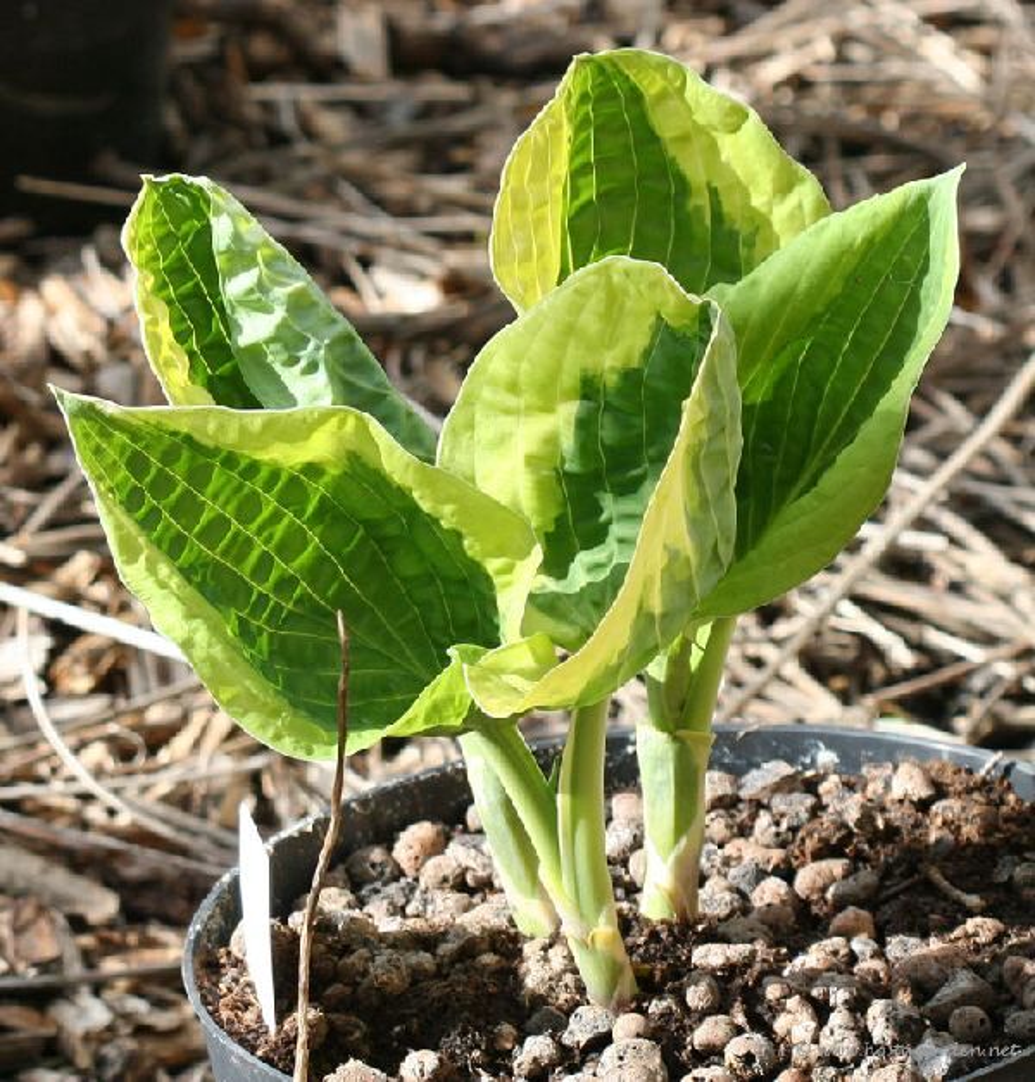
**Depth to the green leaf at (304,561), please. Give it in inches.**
about 24.2 inches

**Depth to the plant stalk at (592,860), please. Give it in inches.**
about 25.5 inches

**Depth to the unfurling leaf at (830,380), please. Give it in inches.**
about 25.0 inches

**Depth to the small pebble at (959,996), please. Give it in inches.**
about 25.6 inches

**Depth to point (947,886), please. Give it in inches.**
about 28.1 inches

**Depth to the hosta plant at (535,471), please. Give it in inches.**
about 24.1 inches

